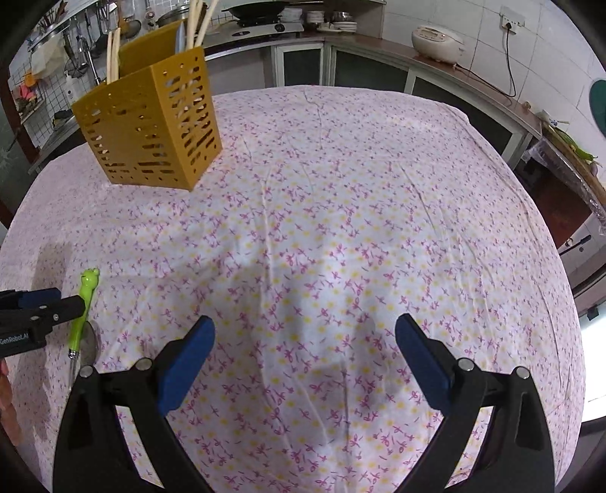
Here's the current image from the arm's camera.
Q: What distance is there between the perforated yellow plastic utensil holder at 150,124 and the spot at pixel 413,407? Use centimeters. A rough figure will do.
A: 29 centimeters
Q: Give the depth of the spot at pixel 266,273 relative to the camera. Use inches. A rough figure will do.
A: 6 inches
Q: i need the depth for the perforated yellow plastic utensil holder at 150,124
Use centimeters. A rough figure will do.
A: 14 centimeters
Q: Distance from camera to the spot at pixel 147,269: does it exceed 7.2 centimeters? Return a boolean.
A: true
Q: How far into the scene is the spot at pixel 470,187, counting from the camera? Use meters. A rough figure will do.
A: 0.21 meters
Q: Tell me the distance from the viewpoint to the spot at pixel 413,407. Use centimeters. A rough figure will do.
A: 11 centimeters
